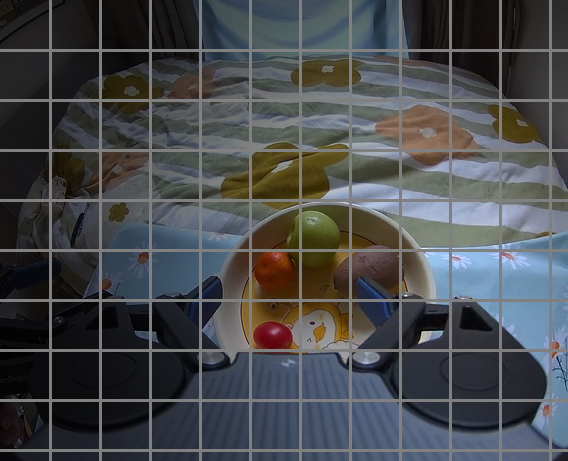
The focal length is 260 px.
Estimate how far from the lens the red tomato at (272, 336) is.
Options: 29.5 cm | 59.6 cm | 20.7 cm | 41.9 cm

20.7 cm

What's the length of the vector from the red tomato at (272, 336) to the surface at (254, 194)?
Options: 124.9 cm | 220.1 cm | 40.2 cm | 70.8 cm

40.2 cm

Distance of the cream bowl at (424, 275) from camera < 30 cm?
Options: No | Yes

Yes

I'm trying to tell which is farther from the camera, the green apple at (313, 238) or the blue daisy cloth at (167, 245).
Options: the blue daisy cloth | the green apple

the blue daisy cloth

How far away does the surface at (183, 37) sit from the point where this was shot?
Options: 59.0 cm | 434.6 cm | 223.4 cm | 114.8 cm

114.8 cm

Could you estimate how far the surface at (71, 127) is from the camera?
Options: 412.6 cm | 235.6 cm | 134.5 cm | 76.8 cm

76.8 cm

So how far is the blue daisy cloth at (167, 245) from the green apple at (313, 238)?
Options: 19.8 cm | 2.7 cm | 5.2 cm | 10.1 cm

19.8 cm

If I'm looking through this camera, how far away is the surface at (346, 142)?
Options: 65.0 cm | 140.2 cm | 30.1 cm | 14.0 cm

65.0 cm

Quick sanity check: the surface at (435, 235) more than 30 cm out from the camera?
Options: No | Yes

Yes

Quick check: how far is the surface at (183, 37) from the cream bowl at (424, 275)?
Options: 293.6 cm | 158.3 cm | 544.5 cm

158.3 cm

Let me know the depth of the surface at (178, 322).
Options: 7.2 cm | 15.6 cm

7.2 cm

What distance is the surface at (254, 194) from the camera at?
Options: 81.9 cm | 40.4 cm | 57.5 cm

57.5 cm

